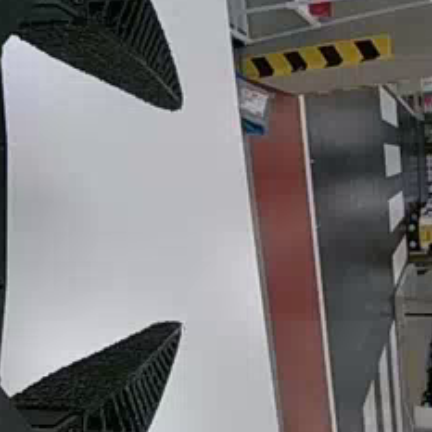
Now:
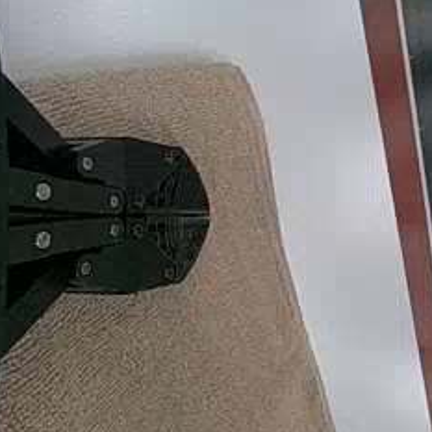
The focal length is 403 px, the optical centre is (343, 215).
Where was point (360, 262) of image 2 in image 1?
[228, 390]
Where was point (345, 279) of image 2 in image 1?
[212, 408]
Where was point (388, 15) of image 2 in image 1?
[293, 123]
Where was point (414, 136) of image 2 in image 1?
[311, 231]
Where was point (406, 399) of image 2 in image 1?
out of view
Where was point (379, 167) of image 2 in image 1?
[252, 302]
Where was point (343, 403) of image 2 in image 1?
out of view
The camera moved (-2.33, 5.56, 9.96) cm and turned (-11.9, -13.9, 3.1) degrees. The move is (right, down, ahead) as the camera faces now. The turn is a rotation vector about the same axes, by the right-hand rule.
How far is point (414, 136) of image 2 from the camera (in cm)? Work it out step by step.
Match in image 1: (311, 231)
Lens distortion: small
Without the rotation = (311, 231) rotated by (11.9, 13.9, -3.1) degrees = (409, 145)
Disparity in y = 145 − 136 = 9 px, too small to triangulate
Depth ≈ 303.9 cm
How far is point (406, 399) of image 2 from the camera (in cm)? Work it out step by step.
Match in image 1: out of view, so can't triangulate
Depth ≈ 50.2 cm
